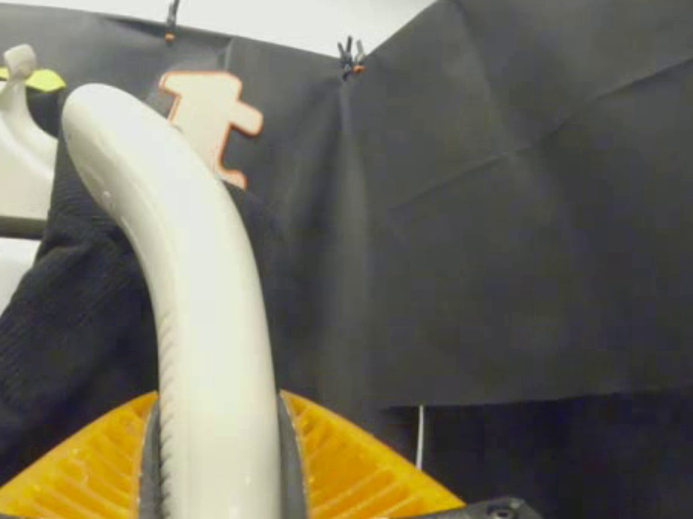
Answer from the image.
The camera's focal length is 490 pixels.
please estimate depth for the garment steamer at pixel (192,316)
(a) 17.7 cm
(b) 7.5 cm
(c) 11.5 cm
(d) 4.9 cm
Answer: (c) 11.5 cm
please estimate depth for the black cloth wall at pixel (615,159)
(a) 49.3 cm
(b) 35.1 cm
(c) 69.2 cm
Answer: (a) 49.3 cm
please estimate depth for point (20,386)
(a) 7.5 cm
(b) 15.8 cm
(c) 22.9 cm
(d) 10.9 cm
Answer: (b) 15.8 cm
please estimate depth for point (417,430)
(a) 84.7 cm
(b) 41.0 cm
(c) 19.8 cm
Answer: (a) 84.7 cm
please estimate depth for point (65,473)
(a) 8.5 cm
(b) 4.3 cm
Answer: (a) 8.5 cm
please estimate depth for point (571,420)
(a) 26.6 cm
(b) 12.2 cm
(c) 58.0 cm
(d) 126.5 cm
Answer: (c) 58.0 cm
